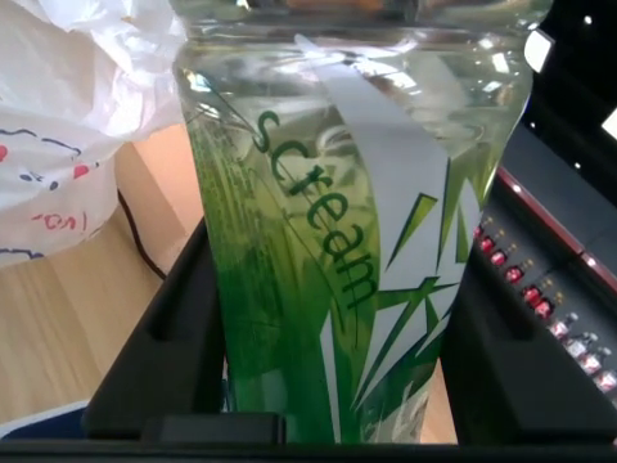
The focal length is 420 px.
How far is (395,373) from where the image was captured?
0.282ft

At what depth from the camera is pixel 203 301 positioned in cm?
8.8

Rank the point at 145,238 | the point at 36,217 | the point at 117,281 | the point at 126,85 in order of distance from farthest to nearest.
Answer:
the point at 145,238, the point at 117,281, the point at 126,85, the point at 36,217

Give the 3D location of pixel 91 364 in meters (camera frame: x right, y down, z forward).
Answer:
(-0.127, 0.079, 0.245)

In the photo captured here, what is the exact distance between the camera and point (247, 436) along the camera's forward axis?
6.0cm

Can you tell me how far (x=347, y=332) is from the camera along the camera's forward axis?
79 millimetres

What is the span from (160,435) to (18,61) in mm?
306

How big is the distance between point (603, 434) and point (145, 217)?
438 millimetres

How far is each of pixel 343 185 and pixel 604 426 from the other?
54 mm

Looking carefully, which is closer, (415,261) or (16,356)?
(415,261)

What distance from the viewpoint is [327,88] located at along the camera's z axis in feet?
0.212

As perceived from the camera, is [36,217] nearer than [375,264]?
No

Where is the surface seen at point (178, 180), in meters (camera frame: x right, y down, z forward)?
(-0.162, -0.063, 0.524)

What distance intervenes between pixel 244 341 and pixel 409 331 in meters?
0.033

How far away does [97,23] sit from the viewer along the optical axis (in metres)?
0.244

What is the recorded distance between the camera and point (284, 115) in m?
0.066

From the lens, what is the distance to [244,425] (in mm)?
61
